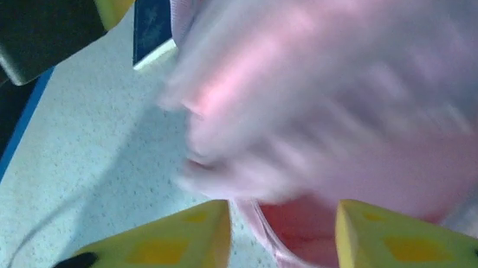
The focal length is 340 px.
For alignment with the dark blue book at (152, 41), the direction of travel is left.
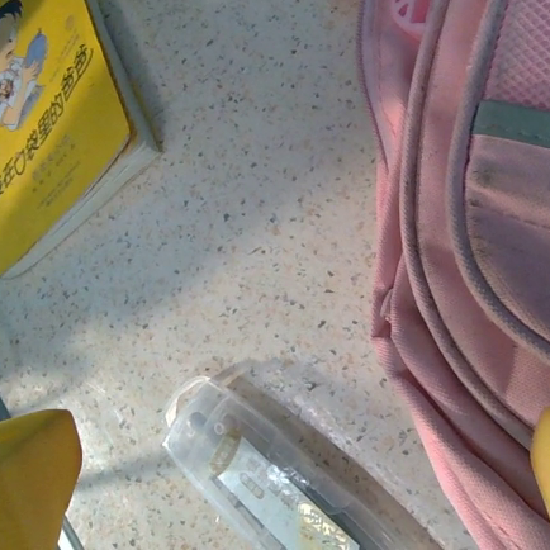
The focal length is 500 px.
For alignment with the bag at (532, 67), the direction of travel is right.
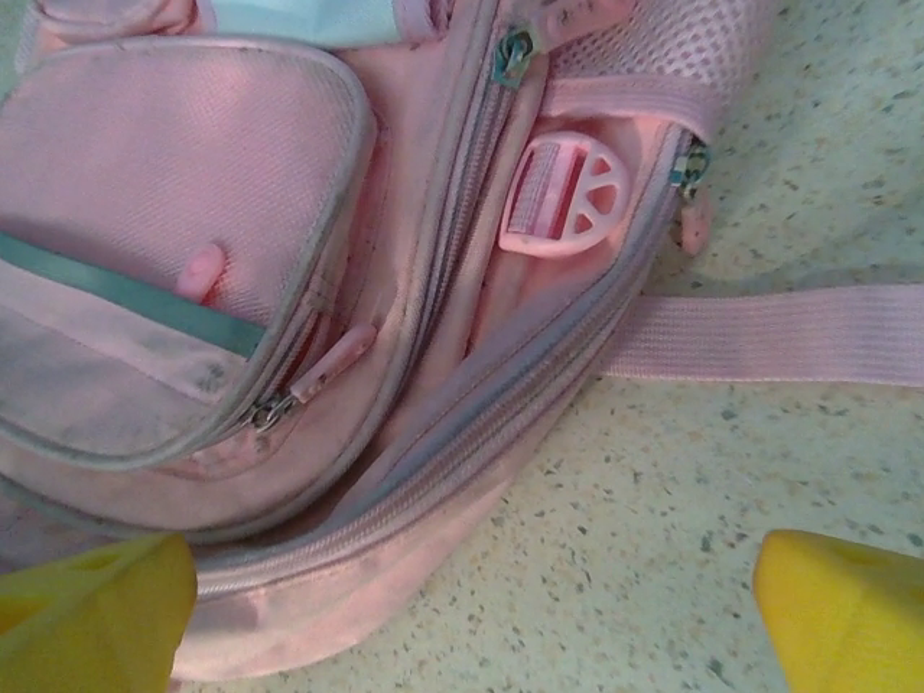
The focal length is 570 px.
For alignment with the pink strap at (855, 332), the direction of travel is right.
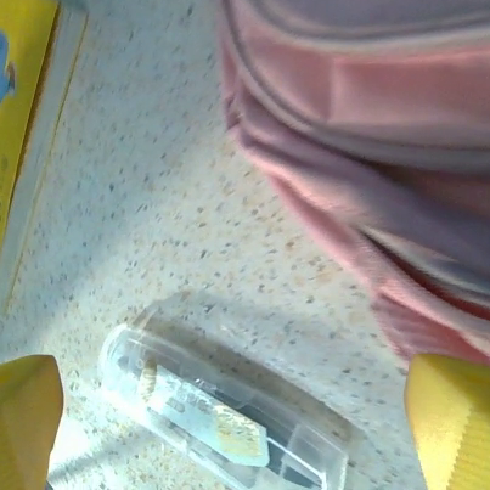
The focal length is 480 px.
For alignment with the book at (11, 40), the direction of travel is left.
